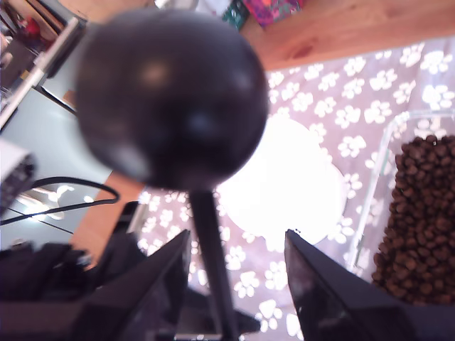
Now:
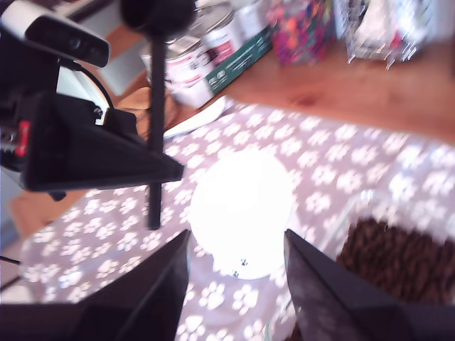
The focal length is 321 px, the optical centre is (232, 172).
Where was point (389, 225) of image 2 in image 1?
[440, 137]
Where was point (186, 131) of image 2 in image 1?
hidden
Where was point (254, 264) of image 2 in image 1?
[308, 230]
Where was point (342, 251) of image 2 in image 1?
[396, 184]
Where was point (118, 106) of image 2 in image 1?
hidden
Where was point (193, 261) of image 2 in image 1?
[246, 248]
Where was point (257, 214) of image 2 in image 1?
[293, 179]
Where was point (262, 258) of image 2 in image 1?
[314, 221]
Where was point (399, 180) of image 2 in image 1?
[432, 89]
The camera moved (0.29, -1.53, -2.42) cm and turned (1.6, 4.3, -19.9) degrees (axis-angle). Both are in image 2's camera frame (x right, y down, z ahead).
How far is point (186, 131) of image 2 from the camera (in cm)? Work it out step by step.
Match in image 1: hidden, so can't triangulate
Depth by eye ~ 66.3 cm
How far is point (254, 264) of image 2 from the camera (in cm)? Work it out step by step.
Match in image 1: (308, 230)
Lens distortion: small
Corrected for the turn = (308, 230) rotated by (-1.6, -4.3, 19.9) degrees = (258, 257)
Parallax in y = 257 - 264 = -7 px, too small to triangulate
Depth by eye ~ 37.7 cm
